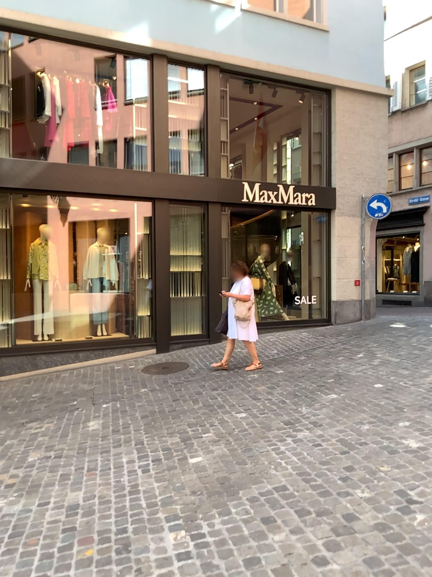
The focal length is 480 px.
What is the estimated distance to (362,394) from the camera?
490 centimetres

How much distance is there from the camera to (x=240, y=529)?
103 inches

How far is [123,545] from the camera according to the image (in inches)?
102

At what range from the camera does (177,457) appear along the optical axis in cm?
380

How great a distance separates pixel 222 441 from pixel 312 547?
1691 millimetres

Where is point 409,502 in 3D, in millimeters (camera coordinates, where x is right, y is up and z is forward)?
(1087, -1215, 2705)

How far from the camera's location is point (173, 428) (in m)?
4.55

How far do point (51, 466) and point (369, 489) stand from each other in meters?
2.45

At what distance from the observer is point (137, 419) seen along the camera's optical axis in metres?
4.95

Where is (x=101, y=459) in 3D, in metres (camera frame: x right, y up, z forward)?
(-0.94, -1.41, 3.91)

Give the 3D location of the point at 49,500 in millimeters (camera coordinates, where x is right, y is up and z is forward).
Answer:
(-1130, -1439, 3236)

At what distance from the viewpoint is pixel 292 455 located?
11.7ft

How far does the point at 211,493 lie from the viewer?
10.2 feet

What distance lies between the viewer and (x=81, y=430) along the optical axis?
4.73m
